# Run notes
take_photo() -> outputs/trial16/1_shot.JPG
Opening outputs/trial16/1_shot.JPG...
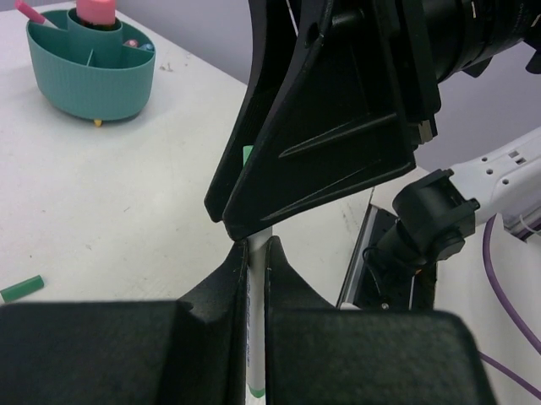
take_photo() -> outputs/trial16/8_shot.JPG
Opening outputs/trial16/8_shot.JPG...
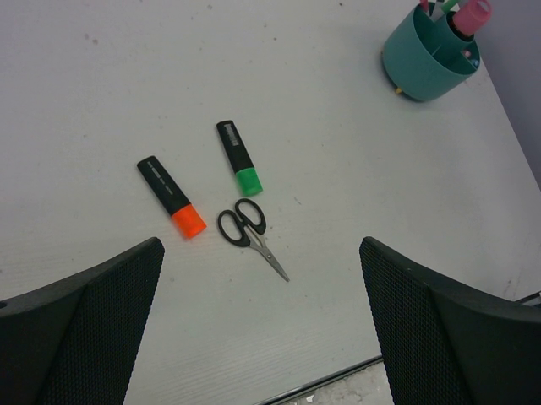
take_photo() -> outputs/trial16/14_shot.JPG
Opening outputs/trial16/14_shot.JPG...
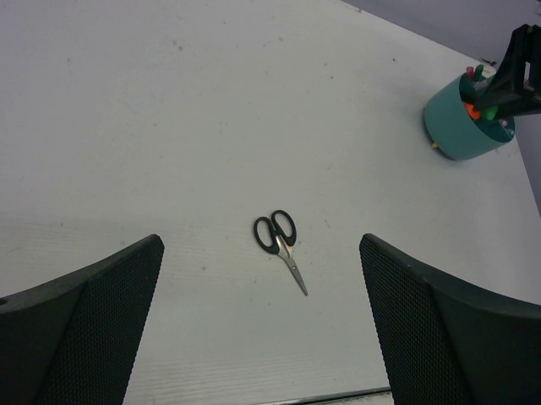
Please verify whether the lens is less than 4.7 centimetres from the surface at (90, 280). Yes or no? No
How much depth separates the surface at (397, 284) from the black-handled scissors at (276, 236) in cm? Approximately 32.1 centimetres
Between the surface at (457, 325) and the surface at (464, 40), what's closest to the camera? The surface at (457, 325)
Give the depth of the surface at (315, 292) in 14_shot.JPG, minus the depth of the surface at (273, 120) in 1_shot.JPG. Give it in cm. 30.7 centimetres
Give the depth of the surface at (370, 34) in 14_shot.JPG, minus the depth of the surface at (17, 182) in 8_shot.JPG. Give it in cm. 34.1 centimetres
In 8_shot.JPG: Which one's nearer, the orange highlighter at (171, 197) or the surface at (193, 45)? The orange highlighter at (171, 197)
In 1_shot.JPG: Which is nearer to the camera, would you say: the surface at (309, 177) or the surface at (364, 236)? The surface at (309, 177)
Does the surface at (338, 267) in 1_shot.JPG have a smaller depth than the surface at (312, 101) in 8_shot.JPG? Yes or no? Yes
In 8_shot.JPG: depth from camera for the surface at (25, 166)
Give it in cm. Approximately 33.6 centimetres
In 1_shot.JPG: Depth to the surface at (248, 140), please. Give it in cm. Approximately 15.3 centimetres
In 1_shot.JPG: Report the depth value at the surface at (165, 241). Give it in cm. Approximately 37.6 centimetres
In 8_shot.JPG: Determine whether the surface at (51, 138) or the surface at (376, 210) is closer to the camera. The surface at (51, 138)
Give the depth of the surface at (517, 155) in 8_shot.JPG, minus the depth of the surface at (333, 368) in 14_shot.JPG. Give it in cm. 27.3 centimetres
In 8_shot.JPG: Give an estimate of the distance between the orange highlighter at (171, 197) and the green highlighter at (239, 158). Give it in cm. Approximately 9.8 centimetres
